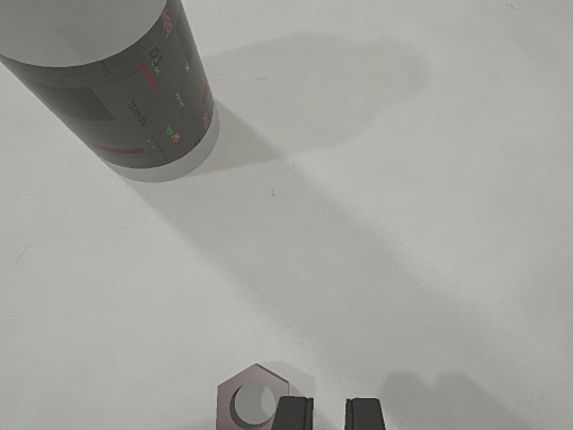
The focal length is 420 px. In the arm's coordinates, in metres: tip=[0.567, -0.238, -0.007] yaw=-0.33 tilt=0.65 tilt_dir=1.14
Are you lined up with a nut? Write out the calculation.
Nut: pixel (229, 411)
Where the gripper would land if lowered straight down: (320, 397)
Offset right in the picture ≈ -0.033 m
Offset up in the picture ≈ -0.004 m
Picture right, in the arm's axes = (cos(yaw), sin(yaw)) = (cos(-0.33), sin(-0.33)) = (0.946, -0.324)
Picture up, in the arm's axes = (-sin(yaw), cos(yaw)) = (0.324, 0.946)
Move = offset right × picture right + offset up × picture up = -0.033 × (0.946, -0.324) + (-0.004) × (0.324, 0.946) = (-0.033, 0.007) m
Goal = tip + move = (0.567, -0.238) + (-0.033, 0.007) = (0.534, -0.231) m
Distance to move = √((-0.033)² + 0.007²) = 0.034 m
Lined up (within 0.02 m)? 0.034 ≥ 0.02, so no
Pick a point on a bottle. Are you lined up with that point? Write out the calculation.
Bottle: pixel (116, 76)
Where the gripper would land if lowered straight down: (320, 397)
Offset right in the picture ≈ -0.064 m
Offset up in the picture ≈ 0.091 m
Picture right, in the arm's axes = (cos(yaw), sin(yaw)) = (cos(-0.33), sin(-0.33)) = (0.946, -0.324)
Picture up, in the arm's axes = (-sin(yaw), cos(yaw)) = (0.324, 0.946)
Move = offset right × picture right + offset up × picture up = -0.064 × (0.946, -0.324) + 0.091 × (0.324, 0.946) = (-0.031, 0.107) m
Goal = tip + move = (0.567, -0.238) + (-0.031, 0.107) = (0.536, -0.131) m
Distance to move = √((-0.031)² + 0.107²) = 0.111 m
Lined up (within 0.02 m)? 0.111 ≥ 0.02, so no
